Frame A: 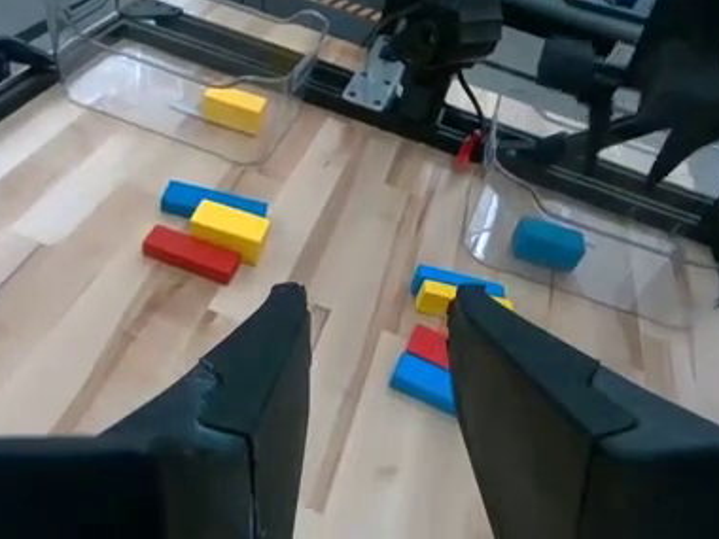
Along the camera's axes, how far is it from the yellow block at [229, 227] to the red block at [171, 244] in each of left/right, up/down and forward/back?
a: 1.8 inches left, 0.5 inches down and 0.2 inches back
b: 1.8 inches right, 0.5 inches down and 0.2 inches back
a
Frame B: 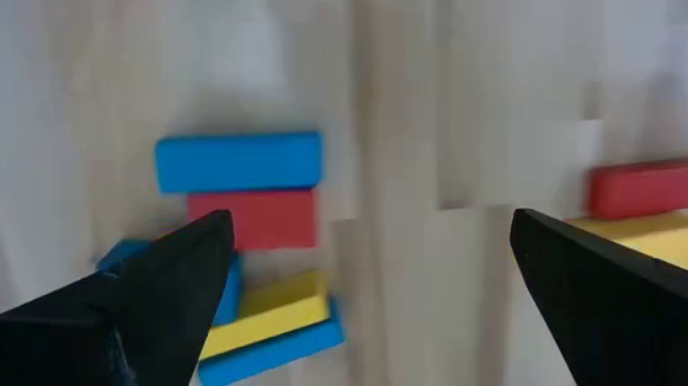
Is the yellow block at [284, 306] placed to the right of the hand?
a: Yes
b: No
b
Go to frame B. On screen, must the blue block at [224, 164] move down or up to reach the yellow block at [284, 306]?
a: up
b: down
b
